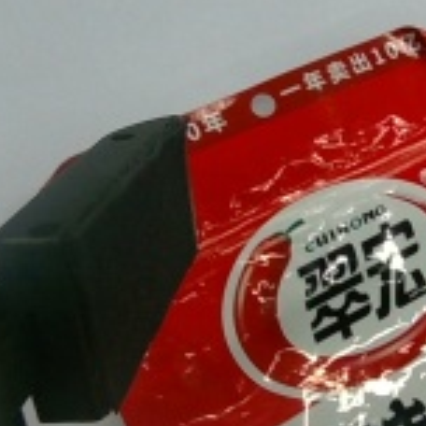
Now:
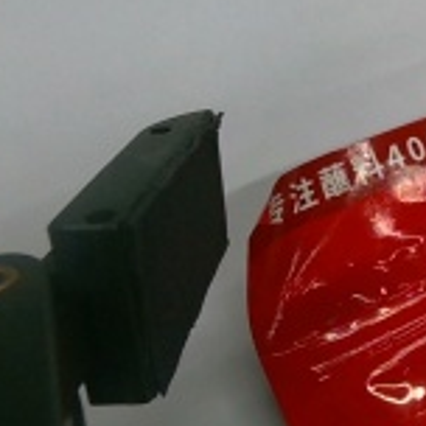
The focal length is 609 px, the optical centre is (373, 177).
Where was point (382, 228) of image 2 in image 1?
hidden
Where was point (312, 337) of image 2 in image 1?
hidden
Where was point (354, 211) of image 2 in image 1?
hidden
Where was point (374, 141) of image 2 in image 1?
hidden
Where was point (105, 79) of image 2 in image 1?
out of view
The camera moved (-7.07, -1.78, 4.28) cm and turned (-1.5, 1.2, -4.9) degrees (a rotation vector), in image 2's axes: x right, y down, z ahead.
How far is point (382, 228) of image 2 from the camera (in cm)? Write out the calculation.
Same point in image 1: hidden, so can't triangulate
Depth ≈ 14.4 cm
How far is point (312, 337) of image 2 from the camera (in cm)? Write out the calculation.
Same point in image 1: hidden, so can't triangulate
Depth ≈ 13.5 cm
